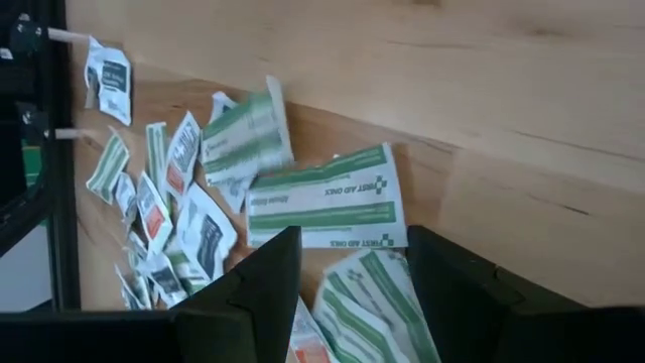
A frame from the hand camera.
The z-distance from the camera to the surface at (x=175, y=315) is 35 millimeters.
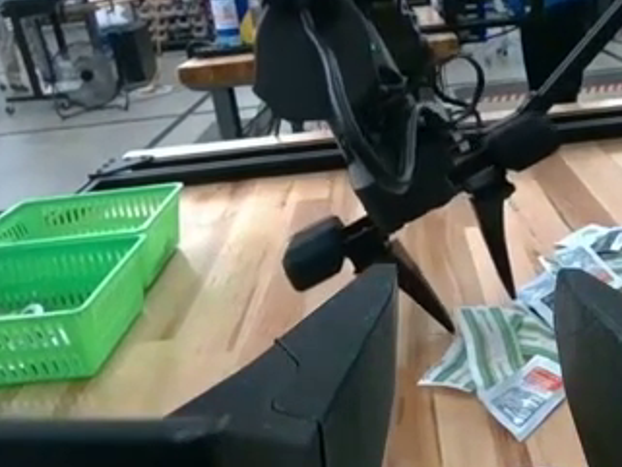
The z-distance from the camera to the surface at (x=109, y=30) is 4932 millimeters.
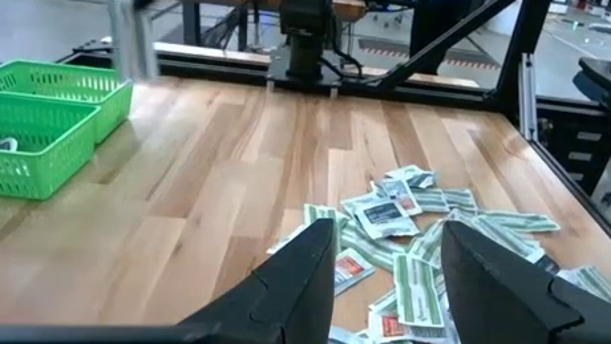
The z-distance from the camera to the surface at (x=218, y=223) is 423 millimeters.
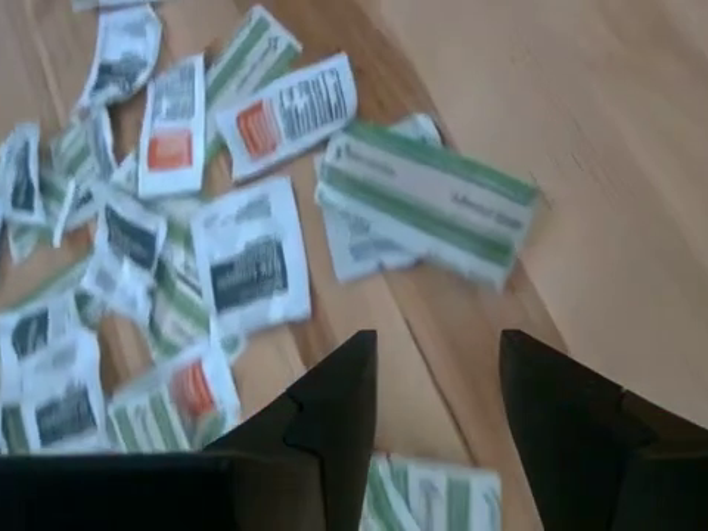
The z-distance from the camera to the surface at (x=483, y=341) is 152 millimeters.
